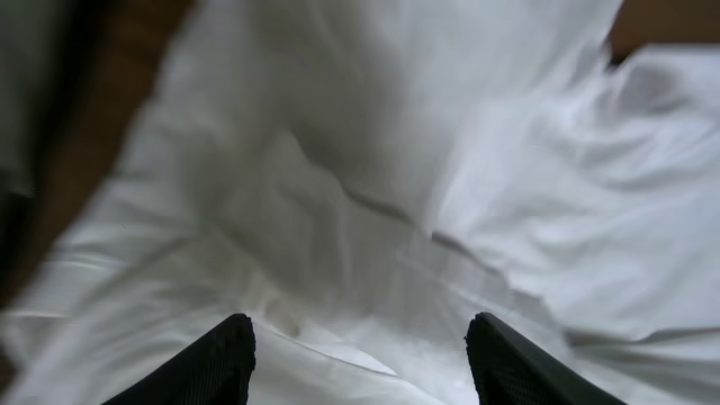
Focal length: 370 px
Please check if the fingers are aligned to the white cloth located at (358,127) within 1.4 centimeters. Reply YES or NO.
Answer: NO
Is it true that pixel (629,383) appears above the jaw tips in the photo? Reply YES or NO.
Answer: NO
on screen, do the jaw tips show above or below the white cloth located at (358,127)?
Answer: below
